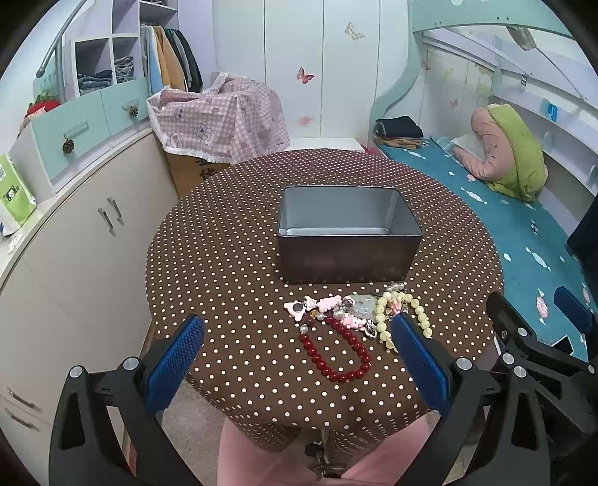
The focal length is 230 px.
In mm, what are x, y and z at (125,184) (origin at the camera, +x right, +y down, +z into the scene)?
(-714, -272, 718)

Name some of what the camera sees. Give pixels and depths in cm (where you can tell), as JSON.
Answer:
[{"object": "red bead bracelet", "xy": [338, 355]}, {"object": "cream cabinet", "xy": [86, 239]}, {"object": "brown dotted cloth", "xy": [232, 262], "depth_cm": 28.1}, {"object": "pale yellow bead bracelet", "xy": [402, 314]}, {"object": "grey metal box", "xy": [348, 234]}]

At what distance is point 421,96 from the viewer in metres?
1.337

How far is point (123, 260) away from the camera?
724 mm

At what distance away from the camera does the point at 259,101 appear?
1.093 m

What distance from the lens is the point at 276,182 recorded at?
1.404 ft

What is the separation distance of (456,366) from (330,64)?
182.1cm

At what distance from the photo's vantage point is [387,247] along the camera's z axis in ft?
0.704

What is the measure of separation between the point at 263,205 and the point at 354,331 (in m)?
0.248

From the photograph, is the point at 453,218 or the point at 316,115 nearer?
the point at 453,218

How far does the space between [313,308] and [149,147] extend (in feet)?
3.607

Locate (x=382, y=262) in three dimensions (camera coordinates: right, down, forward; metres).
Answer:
(0.086, 0.012, 0.229)

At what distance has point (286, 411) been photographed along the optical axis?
0.513ft

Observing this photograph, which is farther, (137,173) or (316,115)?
(316,115)

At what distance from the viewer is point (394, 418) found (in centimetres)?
14.7

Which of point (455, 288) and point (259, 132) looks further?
point (259, 132)

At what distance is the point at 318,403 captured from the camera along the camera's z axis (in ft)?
0.528

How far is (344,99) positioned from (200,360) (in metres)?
1.810
